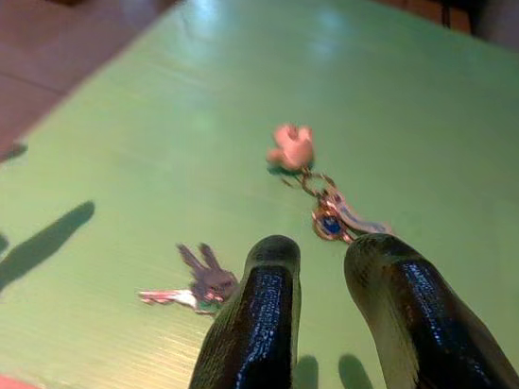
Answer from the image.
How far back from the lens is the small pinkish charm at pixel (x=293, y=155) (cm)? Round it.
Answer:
Seen from the camera, the small pinkish charm at pixel (x=293, y=155) lies at a depth of 30 cm.
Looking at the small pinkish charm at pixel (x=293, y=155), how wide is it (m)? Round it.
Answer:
The width across the small pinkish charm at pixel (x=293, y=155) works out to 0.03 m.
